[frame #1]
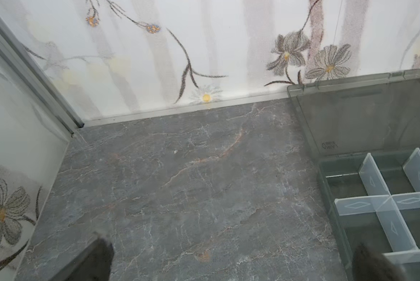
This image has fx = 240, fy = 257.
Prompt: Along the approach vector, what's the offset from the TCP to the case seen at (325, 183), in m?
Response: Along the tool axis, the case seen at (325, 183) sits beyond the tool tip by 0.204 m.

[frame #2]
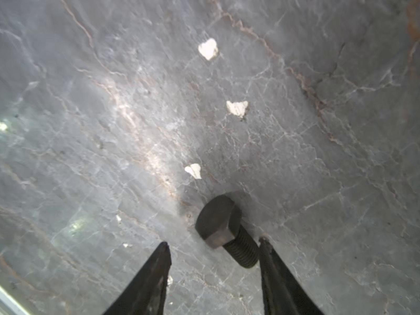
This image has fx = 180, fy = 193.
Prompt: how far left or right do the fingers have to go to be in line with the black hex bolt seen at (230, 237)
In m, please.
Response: Compared with the fingertips, the black hex bolt seen at (230, 237) sits off to the side by 0.006 m right.

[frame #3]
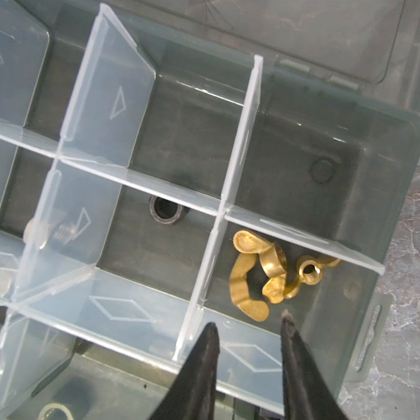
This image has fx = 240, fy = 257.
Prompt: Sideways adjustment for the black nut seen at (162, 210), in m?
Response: Measured sideways from the fingers, the position of the black nut seen at (162, 210) is 0.056 m left.

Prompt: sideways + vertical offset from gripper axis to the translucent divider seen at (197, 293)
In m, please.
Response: To point right at the translucent divider seen at (197, 293), I need to shift 0.024 m left and 0.013 m up.

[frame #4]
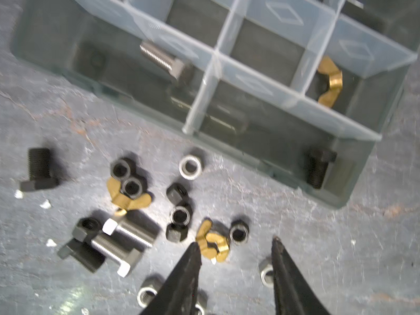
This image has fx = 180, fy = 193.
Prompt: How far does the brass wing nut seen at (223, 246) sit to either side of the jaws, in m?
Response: The sideways correction needed to align the end effector with the brass wing nut seen at (223, 246) is 0.013 m left.

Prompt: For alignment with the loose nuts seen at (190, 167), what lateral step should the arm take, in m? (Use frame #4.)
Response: I need to move sideways to line up with the loose nuts seen at (190, 167), and the move is 0.050 m left.

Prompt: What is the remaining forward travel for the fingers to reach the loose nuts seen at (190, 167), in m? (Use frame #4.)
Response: The along-axis distance from the fingertips to the loose nuts seen at (190, 167) works out to 0.108 m.

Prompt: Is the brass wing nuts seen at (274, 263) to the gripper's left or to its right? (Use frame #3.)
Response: The side of the gripper that the brass wing nuts seen at (274, 263) is on is the right.

